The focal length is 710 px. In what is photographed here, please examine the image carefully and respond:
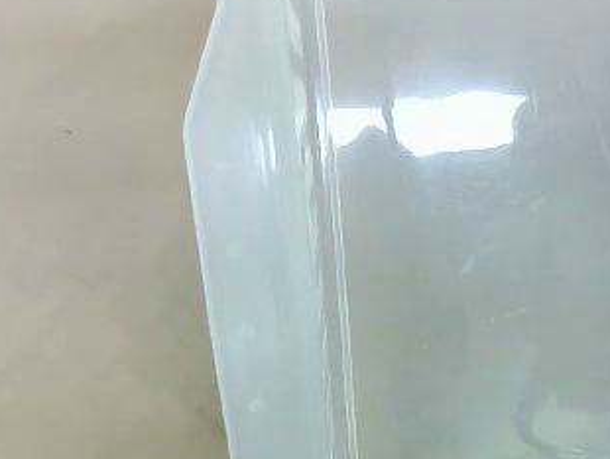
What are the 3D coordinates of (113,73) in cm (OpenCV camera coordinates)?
(-4.6, -3.9, 16.7)

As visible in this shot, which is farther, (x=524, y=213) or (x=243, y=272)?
(x=524, y=213)

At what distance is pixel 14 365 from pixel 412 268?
4.33 inches

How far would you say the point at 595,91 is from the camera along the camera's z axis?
6.55 inches

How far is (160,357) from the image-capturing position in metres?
0.181

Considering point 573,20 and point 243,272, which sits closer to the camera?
point 243,272

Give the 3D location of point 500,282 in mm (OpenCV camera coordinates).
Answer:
(49, 13, 174)

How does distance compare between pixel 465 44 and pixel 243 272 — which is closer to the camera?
pixel 243 272

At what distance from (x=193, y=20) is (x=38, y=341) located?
93 mm

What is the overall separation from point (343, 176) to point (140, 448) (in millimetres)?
92

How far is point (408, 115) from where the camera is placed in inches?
6.59

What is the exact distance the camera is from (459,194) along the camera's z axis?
17.1 centimetres

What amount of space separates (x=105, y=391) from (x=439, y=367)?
0.089 m

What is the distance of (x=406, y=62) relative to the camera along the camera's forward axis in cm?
16.5

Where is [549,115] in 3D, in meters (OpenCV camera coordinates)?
(0.060, -0.029, 0.168)

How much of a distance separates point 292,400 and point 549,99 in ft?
0.375

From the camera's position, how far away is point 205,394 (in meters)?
0.183

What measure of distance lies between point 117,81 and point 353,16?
58mm

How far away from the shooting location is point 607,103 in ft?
0.548

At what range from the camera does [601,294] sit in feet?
0.575

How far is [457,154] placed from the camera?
169 mm
